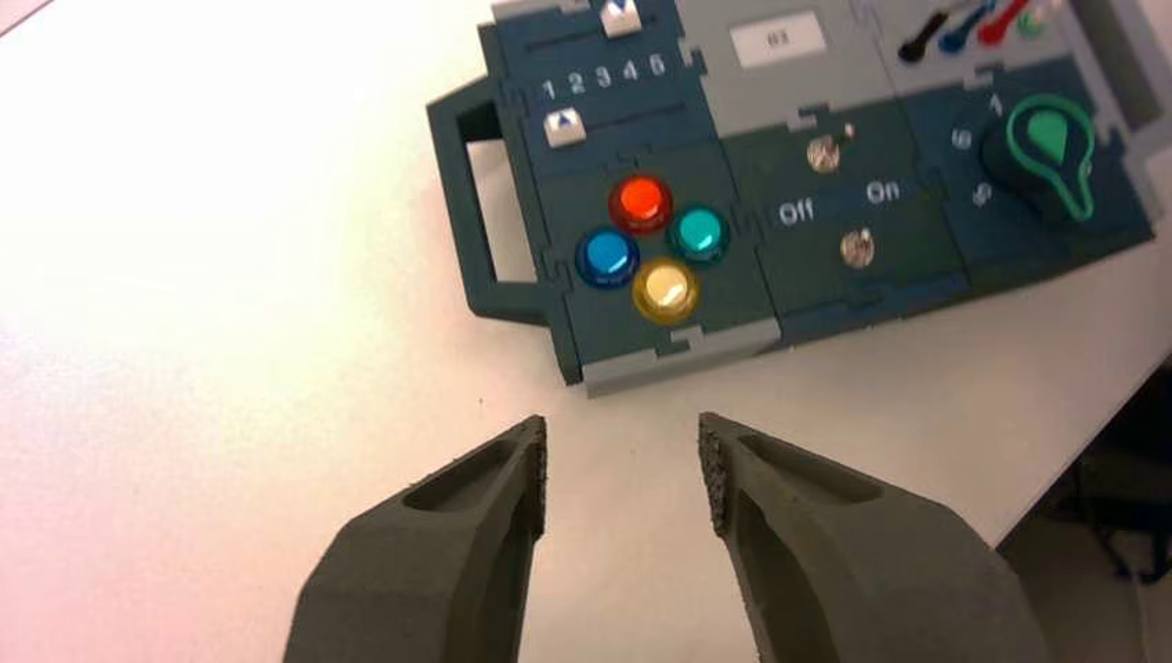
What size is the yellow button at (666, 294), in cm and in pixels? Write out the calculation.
True size ≈ 3.3 cm
Edge pixels: (666, 258), (666, 323)
Size in the image = 323 - 258 = 65 px
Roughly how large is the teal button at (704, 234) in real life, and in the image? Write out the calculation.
True size ≈ 2.7 cm
Edge pixels: (672, 234), (727, 234)
Size in the image = 727 - 672 = 55 px
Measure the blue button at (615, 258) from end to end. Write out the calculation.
True size ≈ 3.1 cm
Edge pixels: (577, 258), (639, 258)
Size in the image = 639 - 577 = 62 px
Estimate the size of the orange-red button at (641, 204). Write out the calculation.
True size ≈ 3.1 cm
Edge pixels: (610, 204), (670, 204)
Size in the image = 670 - 610 = 60 px
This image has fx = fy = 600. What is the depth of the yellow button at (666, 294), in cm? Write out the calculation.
Depth = focal length * true size / size in the image = 600 * 3.3 / 65 = 30.5 cm
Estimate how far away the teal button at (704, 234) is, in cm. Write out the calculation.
Depth = focal length * true size / size in the image = 600 * 2.7 / 55 = 29.5 cm
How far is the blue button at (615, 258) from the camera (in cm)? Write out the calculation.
Depth = focal length * true size / size in the image = 600 * 3.1 / 62 = 30.0 cm
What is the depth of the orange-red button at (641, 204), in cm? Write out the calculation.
Depth = focal length * true size / size in the image = 600 * 3.1 / 60 = 31.0 cm
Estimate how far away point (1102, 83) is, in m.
0.319
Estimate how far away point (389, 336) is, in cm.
39.2
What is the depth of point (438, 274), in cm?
39.9
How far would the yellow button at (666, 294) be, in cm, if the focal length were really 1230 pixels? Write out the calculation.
Depth = focal length * true size / size in the image = 1230 * 3.3 / 65 = 62.4 cm
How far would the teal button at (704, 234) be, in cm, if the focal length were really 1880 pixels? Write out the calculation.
Depth = focal length * true size / size in the image = 1880 * 2.7 / 55 = 92.3 cm
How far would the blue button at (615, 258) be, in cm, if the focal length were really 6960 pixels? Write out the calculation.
Depth = focal length * true size / size in the image = 6960 * 3.1 / 62 = 348.0 cm
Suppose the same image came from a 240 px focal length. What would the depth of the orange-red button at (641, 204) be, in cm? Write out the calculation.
Depth = focal length * true size / size in the image = 240 * 3.1 / 60 = 12.4 cm
